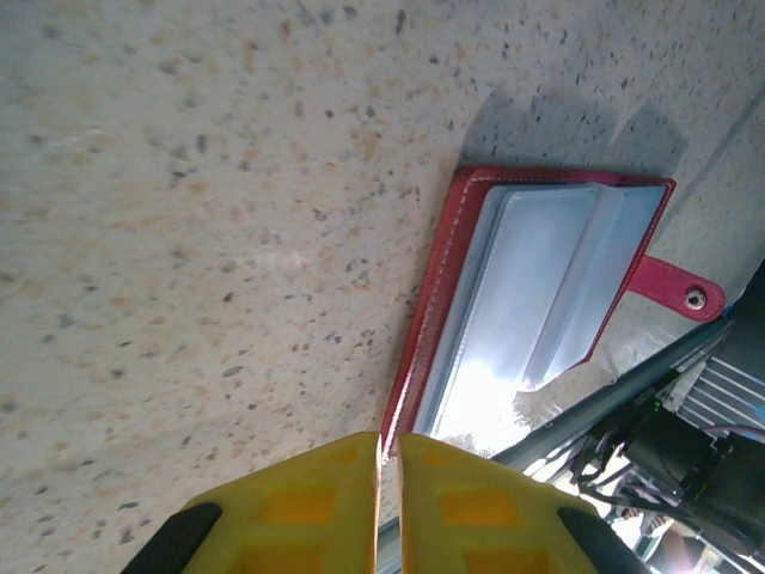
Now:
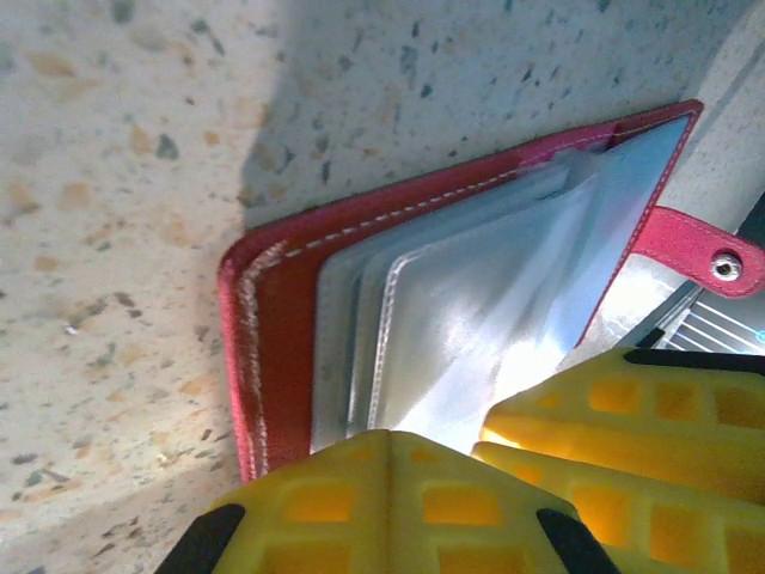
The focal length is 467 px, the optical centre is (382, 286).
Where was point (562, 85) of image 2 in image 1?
[600, 126]
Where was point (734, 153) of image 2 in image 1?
[729, 206]
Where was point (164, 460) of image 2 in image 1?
[396, 296]
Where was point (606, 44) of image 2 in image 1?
[625, 106]
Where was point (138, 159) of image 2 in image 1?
[441, 128]
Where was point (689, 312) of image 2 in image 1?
[704, 366]
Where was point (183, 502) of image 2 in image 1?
[391, 334]
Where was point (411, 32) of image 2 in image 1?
[536, 90]
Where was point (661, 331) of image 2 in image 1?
[677, 373]
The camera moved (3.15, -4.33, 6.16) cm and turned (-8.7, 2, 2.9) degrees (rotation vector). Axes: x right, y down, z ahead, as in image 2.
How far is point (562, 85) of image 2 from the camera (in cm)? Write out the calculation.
Same point in image 1: (600, 126)
Lens distortion: small
With the camera's turn undone = (600, 126) rotated by (8.7, -2, -2.9) degrees = (584, 34)
Parallax in y = 34 − 85 = -51 px
Pixels from centre = 34 − 286 = -252 px
Depth = (focal length × move down − pixels from centre × move ahead) ÷ parallax = (467 × (-4.33) − (-252) × 6.16) ÷ (-51) = (-2022.11 − (-1552.32)) ÷ (-51) = -469.79 ÷ (-51) = 9.2 cm
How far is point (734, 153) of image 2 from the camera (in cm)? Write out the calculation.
Same point in image 1: (729, 206)
Lens distortion: small
With the camera's turn undone = (729, 206) rotated by (8.7, -2, -2.9) degrees = (712, 116)
Parallax in y = 116 − 153 = -37 px
Pixels from centre = 116 − 286 = -170 px
Depth = (focal length × move down − pixels from centre × move ahead) ÷ parallax = (467 × (-4.33) − (-170) × 6.16) ÷ (-37) = (-2022.11 − (-1047.2)) ÷ (-37) = -974.91 ÷ (-37) = 26.3 cm
